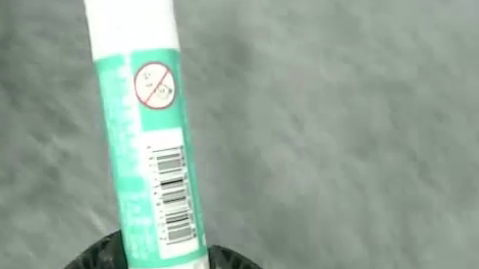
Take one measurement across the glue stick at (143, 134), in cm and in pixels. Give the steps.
Real size ≈ 2.1 cm
Edge pixels: (108, 139), (187, 128)
Apparent size = sqrt((187 - 108)^2 + (139 - 128)^2) = 80 px
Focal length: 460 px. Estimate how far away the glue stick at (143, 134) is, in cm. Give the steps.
Distance = focal length * real size / apparent size = 460 * 2.1 / 80 = 12.1 cm
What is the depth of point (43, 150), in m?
0.169
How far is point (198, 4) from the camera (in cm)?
18.0
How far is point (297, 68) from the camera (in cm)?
18.6
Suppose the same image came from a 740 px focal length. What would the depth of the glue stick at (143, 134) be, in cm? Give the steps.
Distance = focal length * real size / apparent size = 740 * 2.1 / 80 = 19.4 cm
